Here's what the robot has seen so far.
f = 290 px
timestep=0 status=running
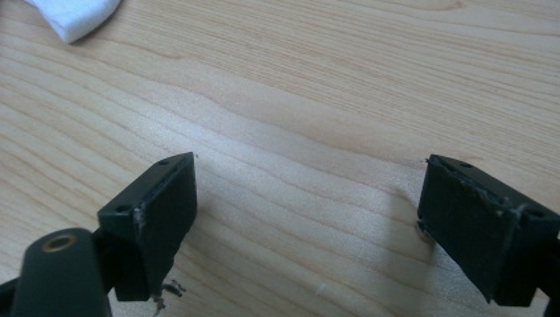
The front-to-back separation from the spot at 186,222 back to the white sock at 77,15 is 4.4 centimeters.
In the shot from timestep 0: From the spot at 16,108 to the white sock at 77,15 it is 5.1 centimeters.
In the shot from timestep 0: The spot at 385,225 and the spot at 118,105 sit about 12.0 centimeters from each other.
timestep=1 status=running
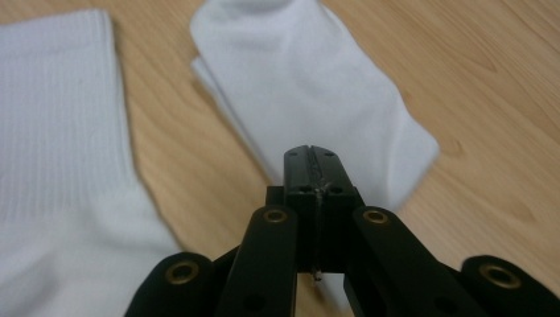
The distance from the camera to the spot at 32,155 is 13.0 centimeters.
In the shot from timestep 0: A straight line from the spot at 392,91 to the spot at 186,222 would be 10.2 centimeters long.
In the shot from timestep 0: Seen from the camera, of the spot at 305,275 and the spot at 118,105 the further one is the spot at 118,105.
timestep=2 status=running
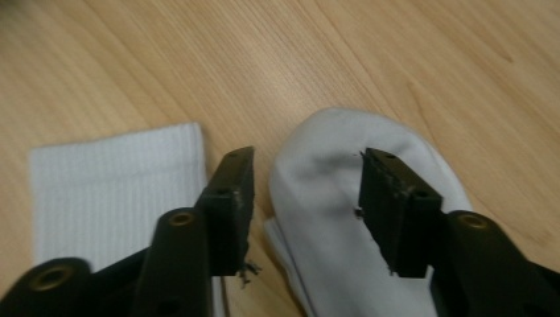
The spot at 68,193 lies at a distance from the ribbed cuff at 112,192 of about 1.9 centimeters.
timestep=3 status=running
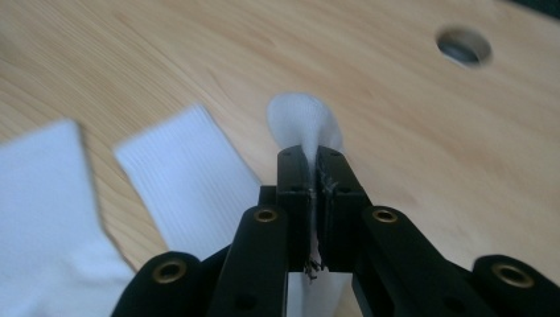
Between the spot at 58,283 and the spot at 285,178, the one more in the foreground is the spot at 285,178.
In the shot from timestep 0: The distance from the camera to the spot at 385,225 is 10.1 centimeters.
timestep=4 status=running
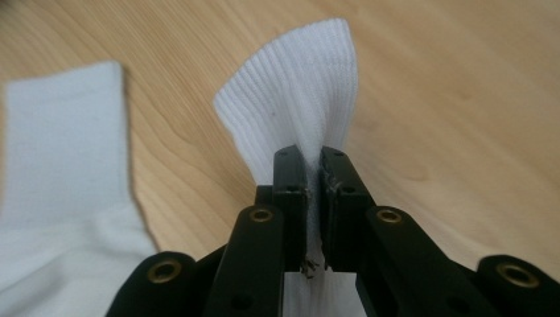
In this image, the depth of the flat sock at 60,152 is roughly 17.0 centimeters.
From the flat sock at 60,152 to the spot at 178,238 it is 9.1 centimeters.
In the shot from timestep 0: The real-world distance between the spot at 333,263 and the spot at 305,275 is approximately 1.0 centimeters.
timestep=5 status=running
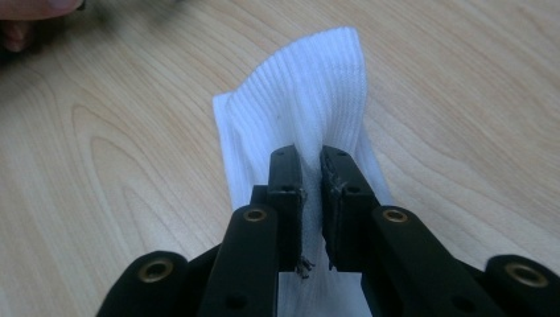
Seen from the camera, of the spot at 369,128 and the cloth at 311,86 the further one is the spot at 369,128.
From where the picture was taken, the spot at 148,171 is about 15.1 centimeters away.
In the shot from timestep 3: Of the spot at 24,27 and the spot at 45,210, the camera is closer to the spot at 45,210.
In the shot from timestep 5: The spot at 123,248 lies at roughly 13.8 centimeters from the camera.
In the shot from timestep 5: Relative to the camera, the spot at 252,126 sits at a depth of 12.9 centimeters.
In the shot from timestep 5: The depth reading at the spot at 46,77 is 18.4 centimeters.
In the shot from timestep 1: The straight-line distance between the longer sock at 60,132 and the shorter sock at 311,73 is 12.5 centimeters.
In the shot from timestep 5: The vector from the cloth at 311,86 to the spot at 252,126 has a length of 3.5 centimeters.
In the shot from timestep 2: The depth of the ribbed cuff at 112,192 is 12.1 centimeters.
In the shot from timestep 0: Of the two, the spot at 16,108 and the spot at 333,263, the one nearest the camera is the spot at 333,263.
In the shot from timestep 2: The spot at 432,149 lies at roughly 12.5 centimeters from the camera.
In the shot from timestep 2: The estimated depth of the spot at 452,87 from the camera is 14.9 centimeters.
